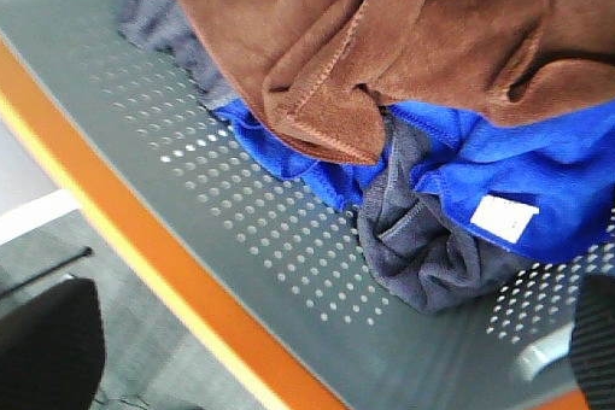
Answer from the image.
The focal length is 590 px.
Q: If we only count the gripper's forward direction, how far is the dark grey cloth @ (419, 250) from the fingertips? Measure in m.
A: 0.220 metres forward.
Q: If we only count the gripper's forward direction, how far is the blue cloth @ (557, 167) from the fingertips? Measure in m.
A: 0.181 metres forward.
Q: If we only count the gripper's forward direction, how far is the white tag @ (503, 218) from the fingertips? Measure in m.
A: 0.187 metres forward.
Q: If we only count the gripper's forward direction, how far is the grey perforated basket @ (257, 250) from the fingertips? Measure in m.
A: 0.185 metres forward.
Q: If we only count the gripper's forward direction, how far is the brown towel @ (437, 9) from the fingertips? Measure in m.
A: 0.187 metres forward.
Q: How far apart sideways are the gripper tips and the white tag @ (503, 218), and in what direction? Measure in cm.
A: Approximately 9.2 centimetres to the right.
